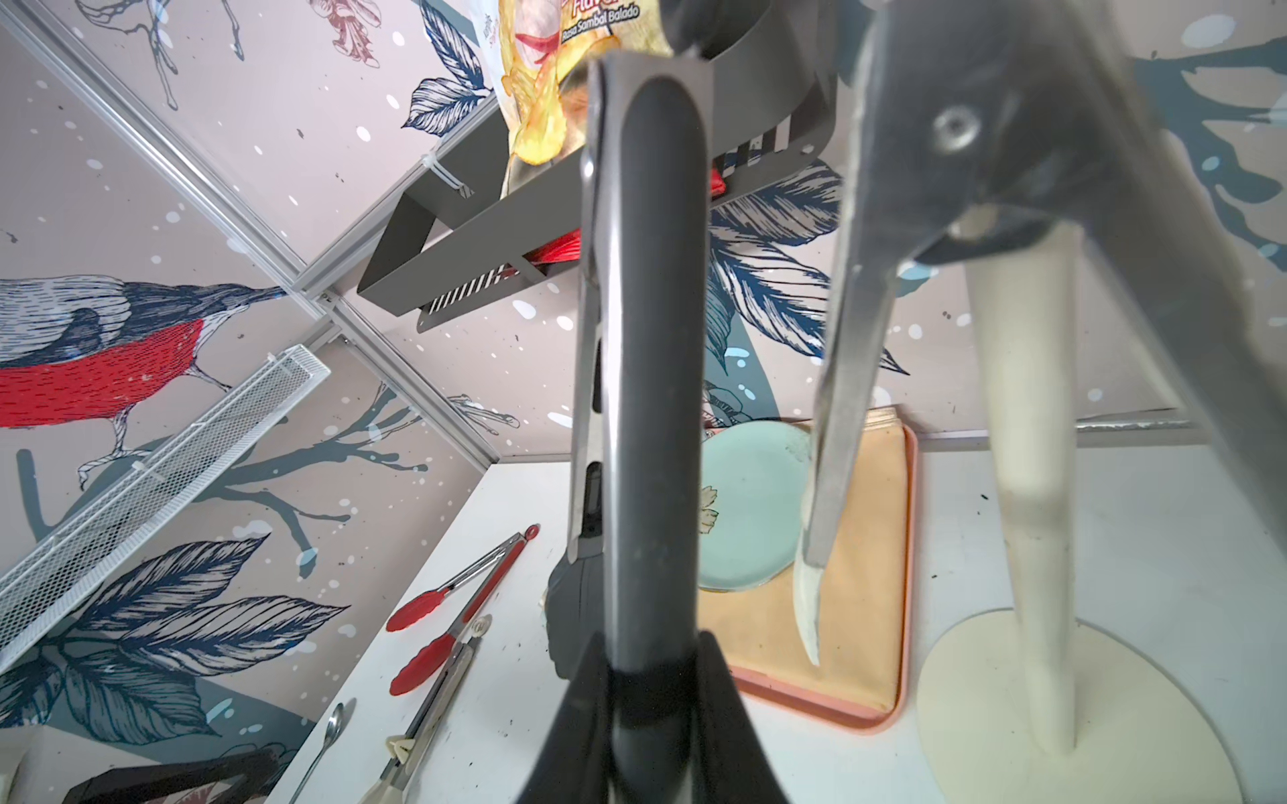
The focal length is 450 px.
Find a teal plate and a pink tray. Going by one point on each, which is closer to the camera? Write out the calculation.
Teal plate: pixel (757, 456), depth ≈ 51.6 cm
Pink tray: pixel (842, 713), depth ≈ 32.5 cm
Comparison: 32.5 < 51.6
Closer: pink tray
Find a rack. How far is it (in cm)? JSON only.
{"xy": [771, 48], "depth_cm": 16.8}
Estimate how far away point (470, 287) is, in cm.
36.4
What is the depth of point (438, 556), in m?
0.768
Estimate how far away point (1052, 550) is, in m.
0.148
